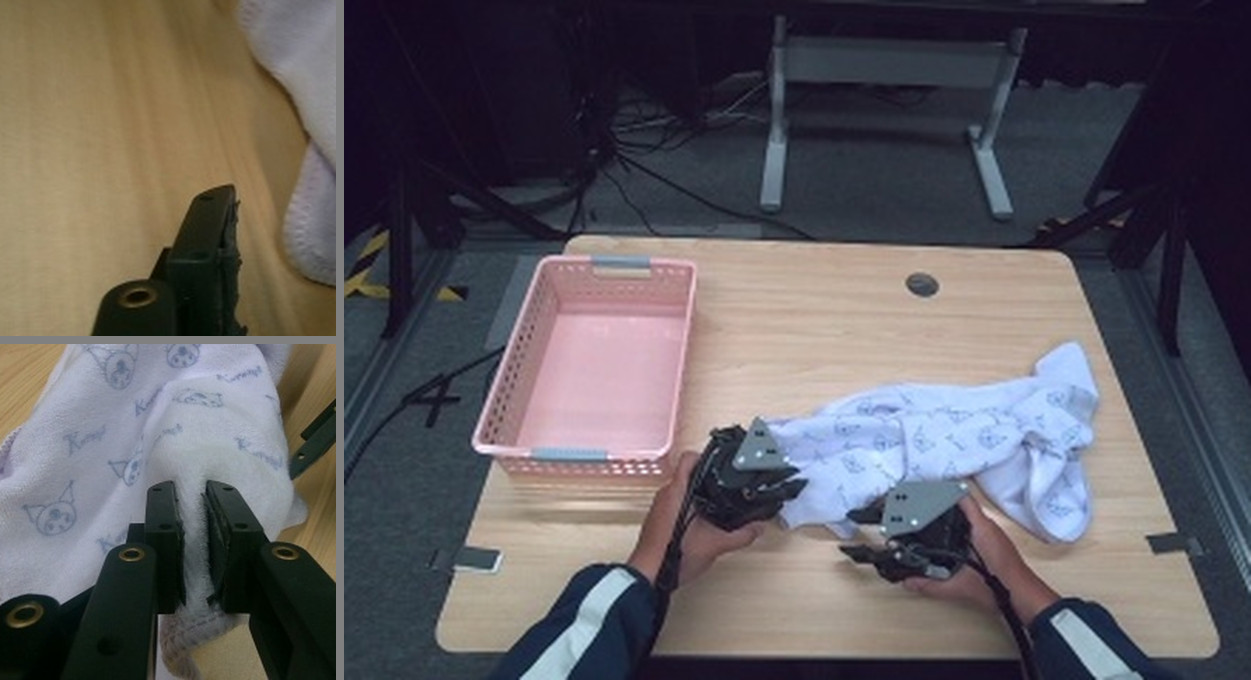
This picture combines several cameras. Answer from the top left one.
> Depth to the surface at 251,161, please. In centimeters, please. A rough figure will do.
13
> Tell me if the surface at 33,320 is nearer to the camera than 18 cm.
Yes.
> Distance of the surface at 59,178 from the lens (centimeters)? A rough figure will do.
13
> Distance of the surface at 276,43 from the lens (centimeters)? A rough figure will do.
13
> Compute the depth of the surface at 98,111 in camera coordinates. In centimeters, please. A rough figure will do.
15
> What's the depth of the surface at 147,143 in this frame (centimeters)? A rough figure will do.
14
